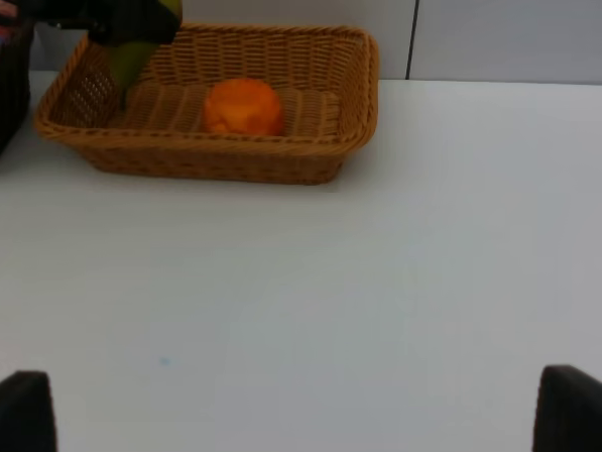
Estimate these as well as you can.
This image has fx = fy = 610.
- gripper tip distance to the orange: 17 inches
